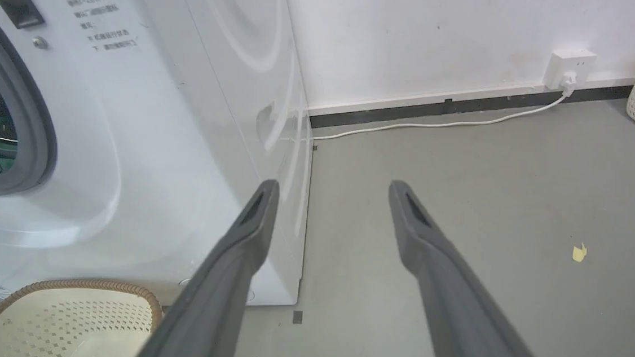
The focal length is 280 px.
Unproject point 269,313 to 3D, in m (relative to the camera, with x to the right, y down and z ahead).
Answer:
(-0.085, 0.243, 0.492)

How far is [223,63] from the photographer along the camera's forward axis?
0.287 meters

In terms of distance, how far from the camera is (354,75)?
705 mm

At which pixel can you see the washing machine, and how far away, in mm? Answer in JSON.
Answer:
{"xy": [181, 113], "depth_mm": 224}

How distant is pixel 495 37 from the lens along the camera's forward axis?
2.055ft

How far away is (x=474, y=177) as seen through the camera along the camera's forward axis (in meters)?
0.613

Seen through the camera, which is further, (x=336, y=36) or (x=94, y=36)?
(x=336, y=36)

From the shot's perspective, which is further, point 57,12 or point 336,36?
point 336,36

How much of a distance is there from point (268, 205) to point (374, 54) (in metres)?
0.662

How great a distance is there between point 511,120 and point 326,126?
0.495m

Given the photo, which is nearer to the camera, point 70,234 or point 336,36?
point 70,234

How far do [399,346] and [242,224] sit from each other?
17.11 inches

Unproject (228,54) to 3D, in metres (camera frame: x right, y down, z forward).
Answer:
(-0.091, -0.128, 0.298)

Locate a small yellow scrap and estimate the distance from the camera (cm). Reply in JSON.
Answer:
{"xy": [578, 252], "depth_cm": 46.5}

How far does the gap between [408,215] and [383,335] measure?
1.355 ft

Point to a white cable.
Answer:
[446,125]

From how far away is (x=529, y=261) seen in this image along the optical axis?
1.539 feet

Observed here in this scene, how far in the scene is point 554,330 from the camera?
0.391 m

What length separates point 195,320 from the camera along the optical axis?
0.207ft

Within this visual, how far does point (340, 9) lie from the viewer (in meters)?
0.617

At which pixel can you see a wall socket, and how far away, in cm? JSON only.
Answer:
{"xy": [573, 68], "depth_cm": 67.3}
